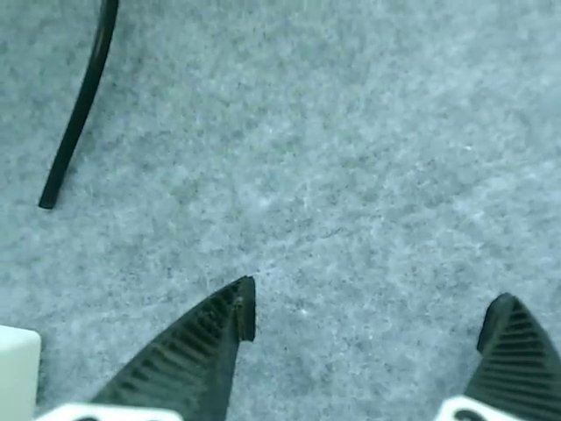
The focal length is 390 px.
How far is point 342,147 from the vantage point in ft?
0.445

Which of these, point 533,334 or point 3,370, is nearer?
point 533,334

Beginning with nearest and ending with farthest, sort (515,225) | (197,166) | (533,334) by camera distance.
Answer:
(533,334) → (515,225) → (197,166)

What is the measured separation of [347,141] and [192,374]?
0.287 feet

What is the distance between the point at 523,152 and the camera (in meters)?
0.125

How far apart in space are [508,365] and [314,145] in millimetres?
86

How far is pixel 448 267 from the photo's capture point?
4.99 inches

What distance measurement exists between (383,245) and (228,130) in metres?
0.068

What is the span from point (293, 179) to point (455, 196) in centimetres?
5.4

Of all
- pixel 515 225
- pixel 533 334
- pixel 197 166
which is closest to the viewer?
pixel 533 334

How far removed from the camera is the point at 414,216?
130 millimetres

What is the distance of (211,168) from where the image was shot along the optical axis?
0.144 meters

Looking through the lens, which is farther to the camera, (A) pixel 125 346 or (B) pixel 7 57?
(B) pixel 7 57

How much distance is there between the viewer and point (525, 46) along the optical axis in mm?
128

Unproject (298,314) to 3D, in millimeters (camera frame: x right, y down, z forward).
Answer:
(3, 35, 134)

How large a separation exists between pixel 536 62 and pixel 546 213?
1.91 inches

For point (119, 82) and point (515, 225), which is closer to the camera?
point (515, 225)

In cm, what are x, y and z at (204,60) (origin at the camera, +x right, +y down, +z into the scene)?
(-3.2, -5.6, 14.8)

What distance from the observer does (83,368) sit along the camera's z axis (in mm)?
146

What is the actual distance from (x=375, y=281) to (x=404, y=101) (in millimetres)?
61

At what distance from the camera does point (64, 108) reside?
15.7cm

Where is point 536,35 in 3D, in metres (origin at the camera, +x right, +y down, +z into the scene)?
(0.080, -0.057, 0.127)

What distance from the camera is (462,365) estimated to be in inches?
4.88
